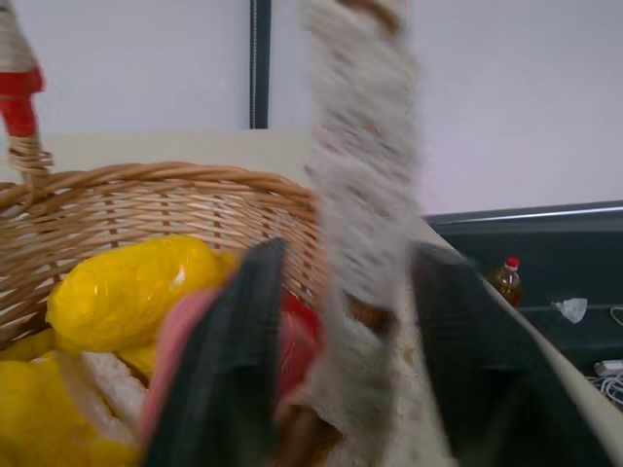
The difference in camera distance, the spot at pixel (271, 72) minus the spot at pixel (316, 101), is 68.5 cm.
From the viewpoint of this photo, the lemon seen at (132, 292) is 17.4 cm away.
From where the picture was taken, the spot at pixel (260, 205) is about 23.4 cm away.
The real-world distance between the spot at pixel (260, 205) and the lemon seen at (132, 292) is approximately 9.0 cm.
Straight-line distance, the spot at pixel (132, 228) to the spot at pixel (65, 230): 3.5 cm.
